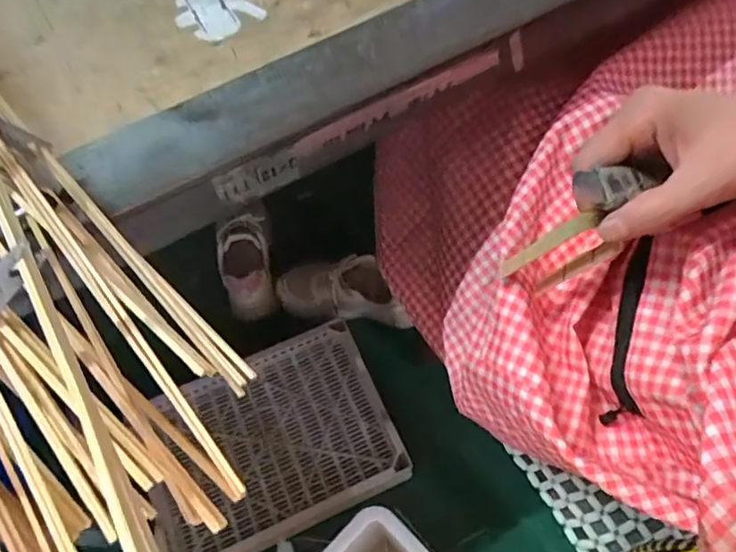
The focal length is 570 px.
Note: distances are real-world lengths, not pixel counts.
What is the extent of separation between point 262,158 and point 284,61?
0.07m

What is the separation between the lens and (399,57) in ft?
1.14

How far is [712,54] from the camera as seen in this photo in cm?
45.7

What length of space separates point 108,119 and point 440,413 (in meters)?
0.71

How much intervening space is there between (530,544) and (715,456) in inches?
27.39

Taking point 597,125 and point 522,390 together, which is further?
point 597,125

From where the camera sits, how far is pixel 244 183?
32.3 centimetres

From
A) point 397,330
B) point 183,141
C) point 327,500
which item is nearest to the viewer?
point 183,141

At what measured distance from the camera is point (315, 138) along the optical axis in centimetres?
32.5

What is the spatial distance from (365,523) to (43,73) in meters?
0.48

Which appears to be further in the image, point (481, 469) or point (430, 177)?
point (481, 469)

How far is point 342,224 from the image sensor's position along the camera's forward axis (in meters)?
0.90

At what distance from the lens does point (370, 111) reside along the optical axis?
1.095 feet

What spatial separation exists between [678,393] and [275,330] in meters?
0.76

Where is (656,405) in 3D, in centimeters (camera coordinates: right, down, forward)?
(15.9, 7.1, 30.6)

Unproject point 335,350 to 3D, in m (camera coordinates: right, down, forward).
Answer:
(-0.050, 0.117, 0.882)

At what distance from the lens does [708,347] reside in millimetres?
255

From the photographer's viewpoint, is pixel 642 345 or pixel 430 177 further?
pixel 430 177

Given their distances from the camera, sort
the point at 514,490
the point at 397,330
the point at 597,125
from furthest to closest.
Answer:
1. the point at 397,330
2. the point at 514,490
3. the point at 597,125

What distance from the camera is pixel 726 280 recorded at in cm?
26.8

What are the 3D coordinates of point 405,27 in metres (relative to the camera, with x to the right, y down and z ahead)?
(0.023, -0.154, 0.357)

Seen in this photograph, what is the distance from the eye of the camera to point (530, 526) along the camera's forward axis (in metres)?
0.84

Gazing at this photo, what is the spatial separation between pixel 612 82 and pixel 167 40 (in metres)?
0.32
